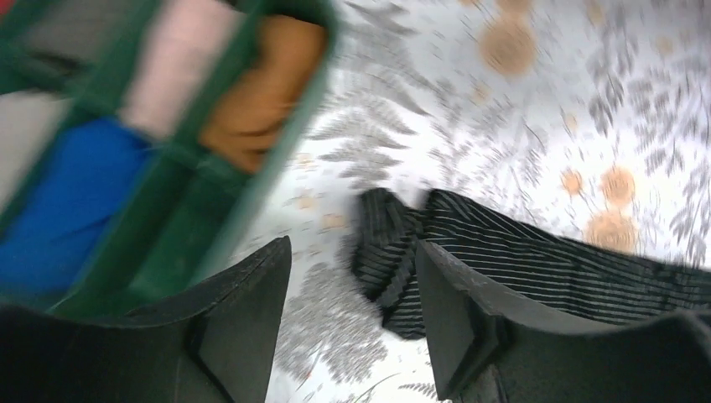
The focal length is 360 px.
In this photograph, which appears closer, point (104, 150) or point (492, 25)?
point (104, 150)

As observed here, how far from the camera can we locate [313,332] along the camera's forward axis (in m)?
0.275

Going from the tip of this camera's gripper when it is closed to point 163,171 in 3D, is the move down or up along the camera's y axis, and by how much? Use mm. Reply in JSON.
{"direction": "up", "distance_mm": 39}

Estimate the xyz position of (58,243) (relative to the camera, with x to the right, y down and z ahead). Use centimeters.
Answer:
(-17.1, 2.2, 20.3)

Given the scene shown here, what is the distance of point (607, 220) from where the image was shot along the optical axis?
0.936ft

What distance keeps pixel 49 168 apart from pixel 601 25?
40.3 centimetres

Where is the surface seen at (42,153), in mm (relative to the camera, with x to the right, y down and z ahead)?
(-180, -30, 204)

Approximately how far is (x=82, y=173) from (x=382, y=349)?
231mm

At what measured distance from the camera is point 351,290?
27.6cm

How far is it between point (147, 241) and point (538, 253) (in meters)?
0.280

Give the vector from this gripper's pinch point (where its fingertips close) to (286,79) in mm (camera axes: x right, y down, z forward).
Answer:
(-41, -95, 69)

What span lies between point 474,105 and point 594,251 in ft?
0.464

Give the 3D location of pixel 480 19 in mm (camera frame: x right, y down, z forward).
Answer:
(98, -147, 284)

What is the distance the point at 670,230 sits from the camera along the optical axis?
0.287 meters

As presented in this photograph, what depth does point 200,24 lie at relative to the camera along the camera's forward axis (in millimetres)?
218

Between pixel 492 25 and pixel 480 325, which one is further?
pixel 492 25

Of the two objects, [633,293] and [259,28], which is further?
[633,293]

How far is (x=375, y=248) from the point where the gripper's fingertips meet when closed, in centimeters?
9.9

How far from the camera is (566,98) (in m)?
0.286

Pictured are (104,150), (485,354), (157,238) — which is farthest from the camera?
(157,238)

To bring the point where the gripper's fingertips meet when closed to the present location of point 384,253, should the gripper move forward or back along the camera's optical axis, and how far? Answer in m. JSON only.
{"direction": "forward", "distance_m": 0.097}

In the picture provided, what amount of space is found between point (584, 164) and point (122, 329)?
0.324 metres

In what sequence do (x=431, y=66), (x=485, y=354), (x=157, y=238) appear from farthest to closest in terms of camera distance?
1. (x=431, y=66)
2. (x=157, y=238)
3. (x=485, y=354)

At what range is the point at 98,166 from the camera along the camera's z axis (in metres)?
0.206

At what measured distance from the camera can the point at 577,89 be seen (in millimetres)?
286

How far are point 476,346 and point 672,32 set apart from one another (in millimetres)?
358

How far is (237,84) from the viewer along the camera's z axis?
0.227 metres
